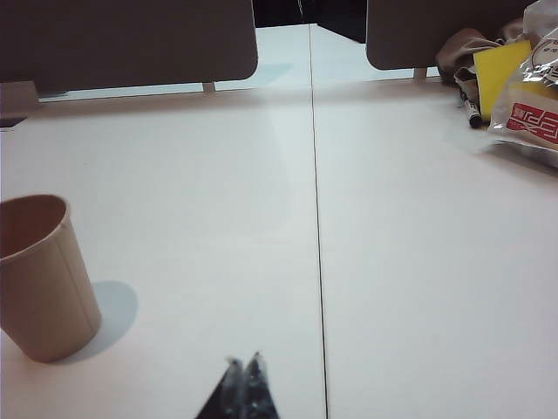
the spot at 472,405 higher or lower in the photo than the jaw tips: Lower
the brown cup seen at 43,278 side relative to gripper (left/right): Left
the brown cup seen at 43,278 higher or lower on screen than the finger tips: Higher
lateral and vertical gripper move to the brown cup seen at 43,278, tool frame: Left by 5.3 inches; down by 2.9 inches
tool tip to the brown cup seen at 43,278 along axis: 4.4 inches
